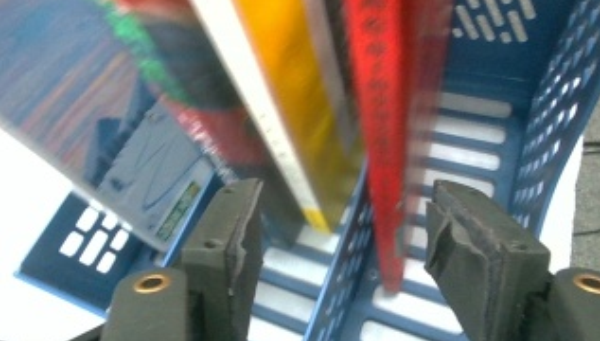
depth to the spot at pixel <59, 247>:
10 inches
distance from camera to the spot at pixel <457, 129>:
12 inches
estimated 3D distance, the spot at pixel <309, 241> to the spot at pixel <485, 14>:
8 inches
the yellow-spined book near <277, 76> z-depth:
7 inches
proximity winner the spot at pixel <69, 108> vs the spot at pixel <530, 133>:
The spot at pixel <69, 108>
farther one between the spot at pixel <485, 14> and the spot at pixel <332, 120>:
The spot at pixel <485, 14>
the spot at pixel <309, 241> depth value:
12 inches
